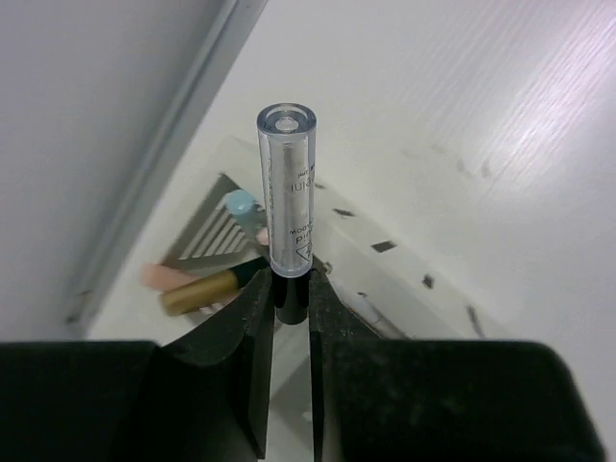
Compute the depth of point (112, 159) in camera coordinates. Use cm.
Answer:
Approximately 37.8 centimetres
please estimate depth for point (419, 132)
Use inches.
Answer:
Approximately 11.2 inches
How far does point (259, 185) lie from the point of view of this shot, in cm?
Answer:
Approximately 18.6 centimetres
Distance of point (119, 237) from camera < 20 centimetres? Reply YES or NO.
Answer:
NO
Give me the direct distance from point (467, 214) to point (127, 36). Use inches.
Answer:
Approximately 12.3 inches
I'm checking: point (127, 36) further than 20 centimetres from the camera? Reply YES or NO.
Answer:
YES
